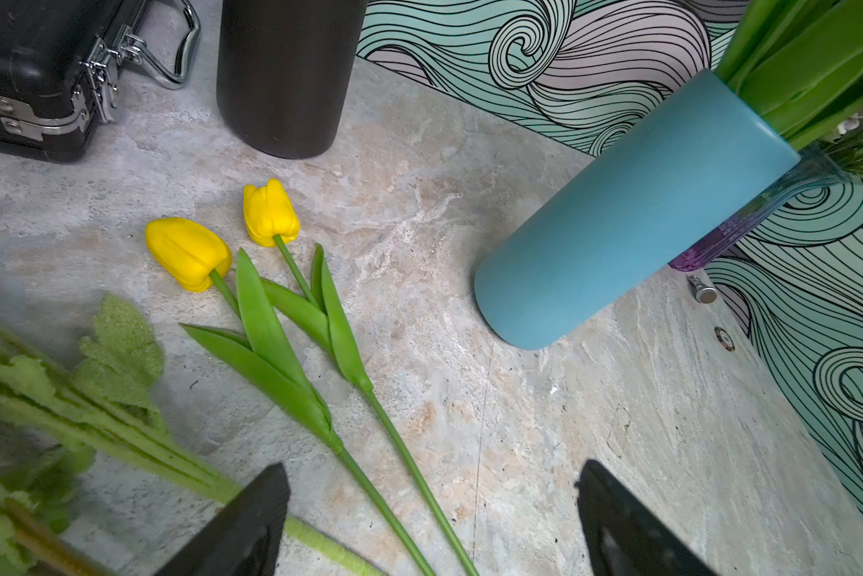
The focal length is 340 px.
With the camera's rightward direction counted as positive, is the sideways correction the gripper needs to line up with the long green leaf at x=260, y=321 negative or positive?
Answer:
negative
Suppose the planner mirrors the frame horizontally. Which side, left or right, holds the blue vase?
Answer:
left
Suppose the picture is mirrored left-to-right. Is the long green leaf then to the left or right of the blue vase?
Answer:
right
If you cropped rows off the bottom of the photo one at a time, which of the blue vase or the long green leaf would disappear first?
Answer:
the long green leaf
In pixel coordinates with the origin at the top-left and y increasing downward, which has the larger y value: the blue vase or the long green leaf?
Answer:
the long green leaf
